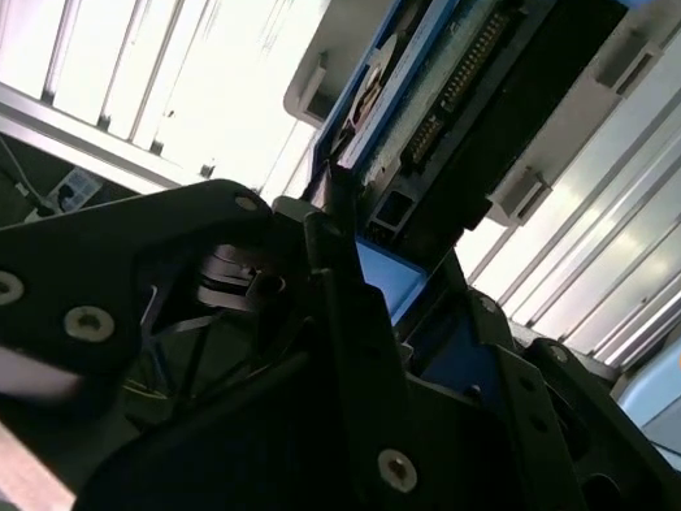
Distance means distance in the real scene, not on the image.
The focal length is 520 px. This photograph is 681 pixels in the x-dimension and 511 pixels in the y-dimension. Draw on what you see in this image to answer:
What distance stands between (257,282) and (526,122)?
0.234ft

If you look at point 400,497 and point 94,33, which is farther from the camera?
point 94,33

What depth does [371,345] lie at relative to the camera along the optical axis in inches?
3.38

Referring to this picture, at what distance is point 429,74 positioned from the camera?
0.430 ft

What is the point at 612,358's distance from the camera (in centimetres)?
50.3

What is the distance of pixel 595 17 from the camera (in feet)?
0.34

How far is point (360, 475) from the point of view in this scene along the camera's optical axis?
2.49 inches

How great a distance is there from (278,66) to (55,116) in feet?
0.54

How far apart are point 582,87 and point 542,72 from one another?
0.29 metres

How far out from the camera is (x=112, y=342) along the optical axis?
0.07m

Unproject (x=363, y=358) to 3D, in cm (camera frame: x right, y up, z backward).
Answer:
(0.4, -1.6, -8.2)

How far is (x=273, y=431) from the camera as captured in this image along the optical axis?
0.237 ft

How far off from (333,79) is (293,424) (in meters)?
0.31

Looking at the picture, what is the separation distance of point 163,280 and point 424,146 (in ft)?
0.23

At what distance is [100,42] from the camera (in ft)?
1.13

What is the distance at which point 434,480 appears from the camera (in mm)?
68

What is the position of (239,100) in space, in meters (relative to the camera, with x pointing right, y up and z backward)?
(-0.072, 0.111, -0.368)

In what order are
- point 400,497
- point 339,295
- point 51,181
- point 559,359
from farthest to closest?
point 51,181 → point 559,359 → point 339,295 → point 400,497

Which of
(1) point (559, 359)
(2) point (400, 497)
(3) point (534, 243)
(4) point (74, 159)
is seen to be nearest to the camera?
(2) point (400, 497)

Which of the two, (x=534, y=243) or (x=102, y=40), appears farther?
(x=534, y=243)

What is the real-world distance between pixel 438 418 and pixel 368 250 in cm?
5.3

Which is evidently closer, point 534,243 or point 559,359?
point 559,359

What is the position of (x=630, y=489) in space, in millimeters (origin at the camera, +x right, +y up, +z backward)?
(54, -44, -95)
